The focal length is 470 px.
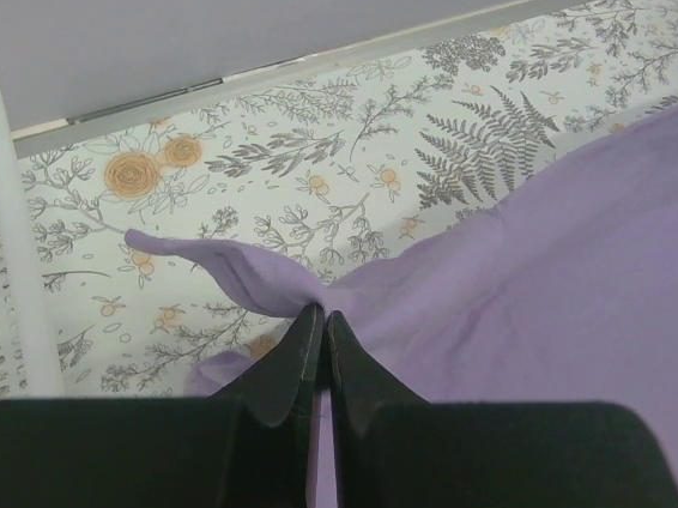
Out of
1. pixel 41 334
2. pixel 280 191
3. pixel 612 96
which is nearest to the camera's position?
pixel 41 334

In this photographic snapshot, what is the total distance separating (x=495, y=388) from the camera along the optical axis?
28.9 cm

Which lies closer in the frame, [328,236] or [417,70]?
[328,236]

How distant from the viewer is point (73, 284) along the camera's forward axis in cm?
31.0

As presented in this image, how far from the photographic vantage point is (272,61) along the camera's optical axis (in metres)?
0.407

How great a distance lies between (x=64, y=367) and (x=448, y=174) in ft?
1.020

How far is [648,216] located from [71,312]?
406 mm

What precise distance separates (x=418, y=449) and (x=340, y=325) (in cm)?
9.4

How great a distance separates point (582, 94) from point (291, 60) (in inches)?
10.53

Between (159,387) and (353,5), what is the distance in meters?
0.329

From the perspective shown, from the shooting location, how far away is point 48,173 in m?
0.335

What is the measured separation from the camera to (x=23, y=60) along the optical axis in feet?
1.006

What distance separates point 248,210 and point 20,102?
0.602 feet

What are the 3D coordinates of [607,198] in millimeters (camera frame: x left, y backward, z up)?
(-188, -330, 39)

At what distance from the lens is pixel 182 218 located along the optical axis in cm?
33.7

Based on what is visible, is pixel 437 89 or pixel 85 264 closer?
pixel 85 264

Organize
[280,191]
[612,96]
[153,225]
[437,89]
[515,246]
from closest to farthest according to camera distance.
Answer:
[515,246], [153,225], [280,191], [437,89], [612,96]

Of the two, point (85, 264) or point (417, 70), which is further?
point (417, 70)

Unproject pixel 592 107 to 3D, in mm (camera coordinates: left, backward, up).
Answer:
(-231, -432, 134)

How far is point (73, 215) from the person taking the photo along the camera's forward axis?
327 millimetres

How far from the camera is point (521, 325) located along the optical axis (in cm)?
30.4

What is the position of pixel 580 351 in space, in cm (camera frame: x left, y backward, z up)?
(-15.8, -30.8, -6.4)

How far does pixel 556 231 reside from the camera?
1.040 feet
